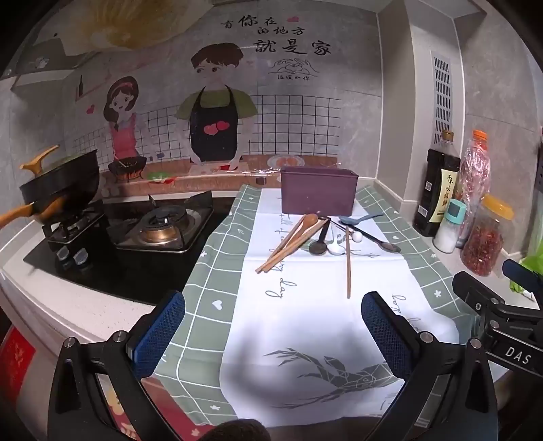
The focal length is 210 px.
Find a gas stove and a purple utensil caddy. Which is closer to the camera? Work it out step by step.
Gas stove: at (138, 250), depth ≈ 36.9 cm
Purple utensil caddy: at (321, 190), depth ≈ 47.7 cm
Depths: 36.9 < 47.7
Closer to the camera: gas stove
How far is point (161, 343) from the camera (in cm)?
7.3
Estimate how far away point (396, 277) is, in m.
0.301
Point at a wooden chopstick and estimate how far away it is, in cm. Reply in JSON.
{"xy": [297, 244], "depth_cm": 38.5}
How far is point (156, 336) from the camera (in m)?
0.070
